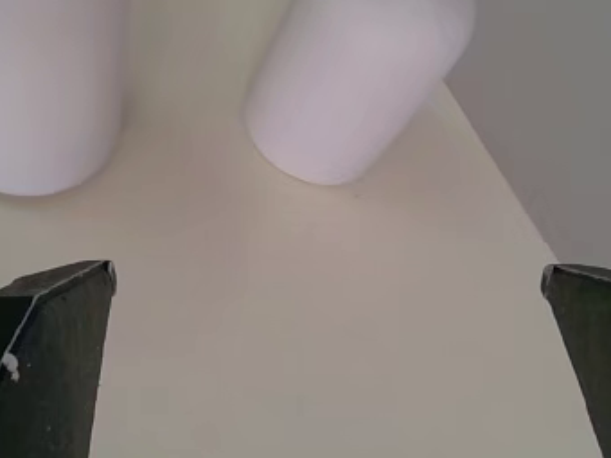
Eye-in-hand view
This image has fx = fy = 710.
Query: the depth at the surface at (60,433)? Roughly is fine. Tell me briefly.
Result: Roughly 8 cm from the viewpoint.
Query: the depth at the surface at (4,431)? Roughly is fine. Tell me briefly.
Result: Roughly 6 cm from the viewpoint.
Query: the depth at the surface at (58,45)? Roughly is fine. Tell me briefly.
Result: Roughly 24 cm from the viewpoint.
